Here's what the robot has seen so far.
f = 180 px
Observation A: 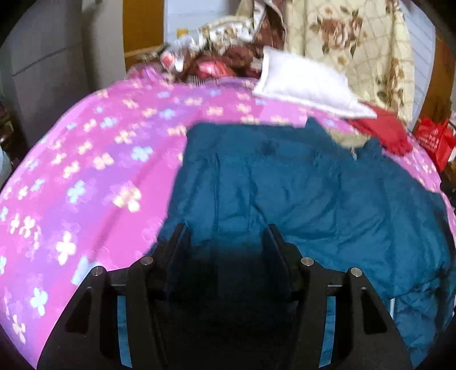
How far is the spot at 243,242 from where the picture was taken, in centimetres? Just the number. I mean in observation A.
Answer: 12.1
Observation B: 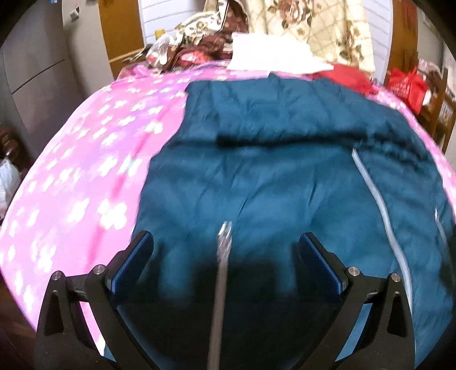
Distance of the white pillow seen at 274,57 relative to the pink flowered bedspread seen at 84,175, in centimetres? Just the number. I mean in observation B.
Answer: 72.6
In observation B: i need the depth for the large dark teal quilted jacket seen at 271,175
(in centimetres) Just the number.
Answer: 17.5
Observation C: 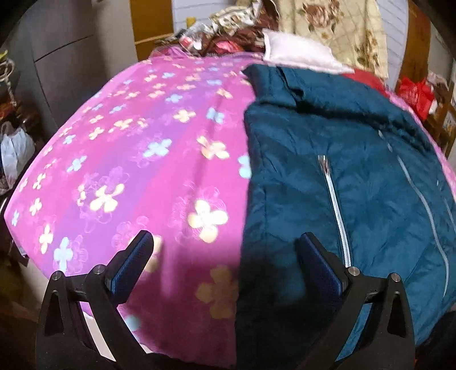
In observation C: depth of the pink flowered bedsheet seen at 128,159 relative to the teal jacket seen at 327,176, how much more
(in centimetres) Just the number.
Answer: 4.2
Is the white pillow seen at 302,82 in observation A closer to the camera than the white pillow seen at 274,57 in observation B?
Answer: Yes.
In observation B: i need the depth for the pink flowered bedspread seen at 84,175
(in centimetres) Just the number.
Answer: 22.5
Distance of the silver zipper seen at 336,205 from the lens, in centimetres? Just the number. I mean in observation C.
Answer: 14.0
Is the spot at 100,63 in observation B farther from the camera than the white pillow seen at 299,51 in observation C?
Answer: Yes.
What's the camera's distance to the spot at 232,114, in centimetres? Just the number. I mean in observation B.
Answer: 20.2
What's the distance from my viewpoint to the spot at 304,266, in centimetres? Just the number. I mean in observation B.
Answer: 11.8
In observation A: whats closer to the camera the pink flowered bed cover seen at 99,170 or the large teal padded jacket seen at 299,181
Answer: large teal padded jacket
